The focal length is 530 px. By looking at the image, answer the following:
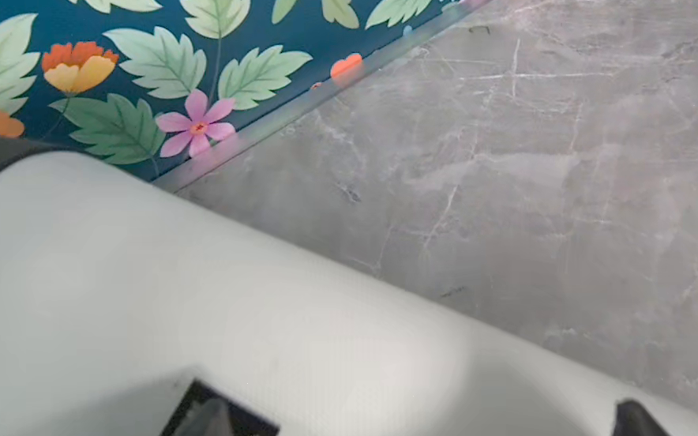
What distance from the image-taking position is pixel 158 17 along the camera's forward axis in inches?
13.32

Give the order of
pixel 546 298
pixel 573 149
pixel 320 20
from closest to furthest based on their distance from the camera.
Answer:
pixel 546 298
pixel 573 149
pixel 320 20

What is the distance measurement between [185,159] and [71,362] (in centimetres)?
29.9

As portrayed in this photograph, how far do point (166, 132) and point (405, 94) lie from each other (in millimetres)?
171

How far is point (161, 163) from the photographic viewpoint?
0.405 meters

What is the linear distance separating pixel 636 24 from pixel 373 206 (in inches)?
10.69

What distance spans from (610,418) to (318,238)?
26.1cm

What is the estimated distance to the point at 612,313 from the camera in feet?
0.966

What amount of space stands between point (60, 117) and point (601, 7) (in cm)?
41.2

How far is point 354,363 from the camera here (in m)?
0.109

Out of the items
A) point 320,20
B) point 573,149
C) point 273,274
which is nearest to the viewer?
point 273,274

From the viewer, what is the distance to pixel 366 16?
41.2 cm

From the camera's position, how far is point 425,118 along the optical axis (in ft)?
1.242

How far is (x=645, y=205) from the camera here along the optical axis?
32.0 cm

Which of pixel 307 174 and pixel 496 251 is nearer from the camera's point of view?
pixel 496 251

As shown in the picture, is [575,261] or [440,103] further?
[440,103]

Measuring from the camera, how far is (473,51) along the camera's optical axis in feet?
1.331

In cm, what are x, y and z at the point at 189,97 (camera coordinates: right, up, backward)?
(-10.8, 8.1, -38.5)

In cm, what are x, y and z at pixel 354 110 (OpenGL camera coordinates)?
(0.6, 7.6, -39.2)

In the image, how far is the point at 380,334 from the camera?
112 millimetres

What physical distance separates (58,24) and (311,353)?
0.284 m

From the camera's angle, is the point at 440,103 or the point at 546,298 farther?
the point at 440,103

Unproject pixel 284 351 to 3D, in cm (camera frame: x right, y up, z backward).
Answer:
(-1.2, -2.4, -11.4)
